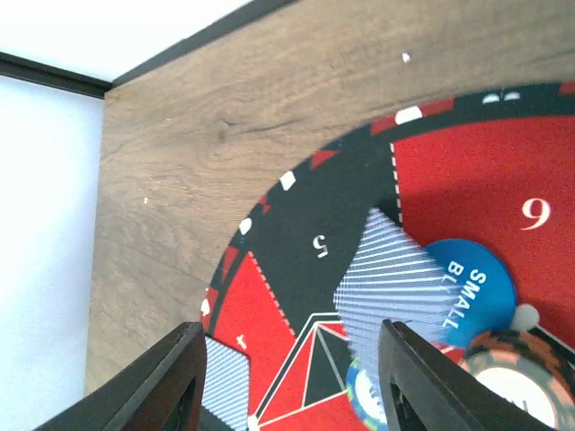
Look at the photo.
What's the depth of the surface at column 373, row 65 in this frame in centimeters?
20.3
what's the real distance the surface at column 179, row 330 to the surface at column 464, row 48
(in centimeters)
17.5
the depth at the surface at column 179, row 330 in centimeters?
8.3
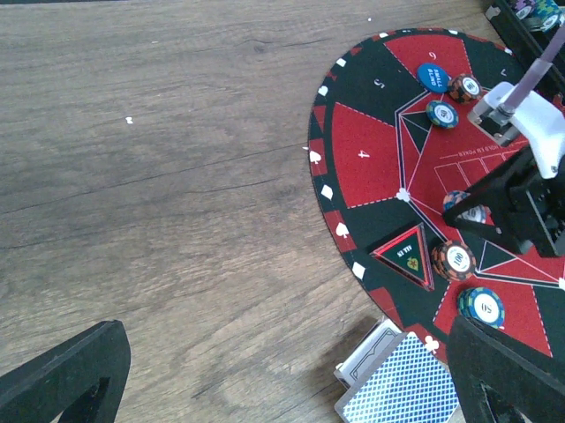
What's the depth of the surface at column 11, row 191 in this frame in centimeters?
28.4
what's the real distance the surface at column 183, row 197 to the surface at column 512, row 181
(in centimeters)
27.9
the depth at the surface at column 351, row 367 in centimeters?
27.6
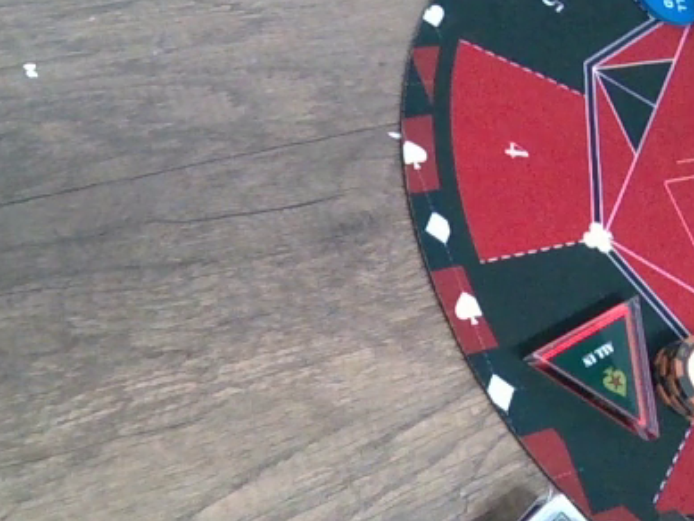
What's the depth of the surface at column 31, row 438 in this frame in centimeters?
26.3
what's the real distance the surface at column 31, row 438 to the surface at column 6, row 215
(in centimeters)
9.8
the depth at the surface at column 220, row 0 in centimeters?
37.2
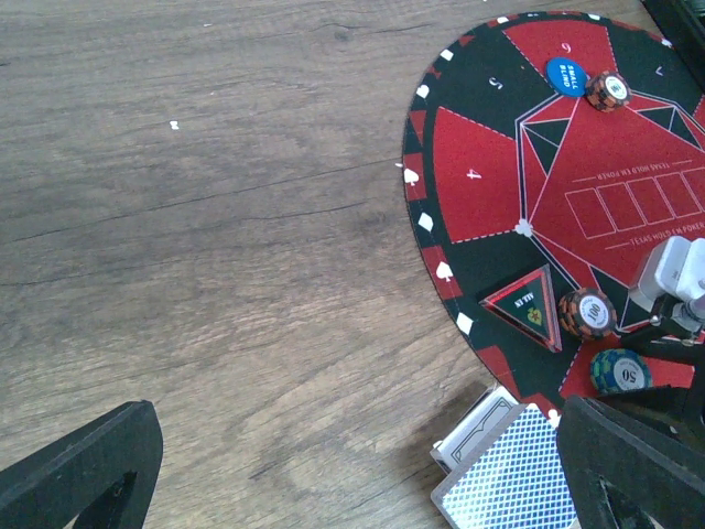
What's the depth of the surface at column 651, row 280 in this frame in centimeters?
23.5
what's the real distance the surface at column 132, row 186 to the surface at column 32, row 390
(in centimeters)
14.3
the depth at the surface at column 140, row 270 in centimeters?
28.4
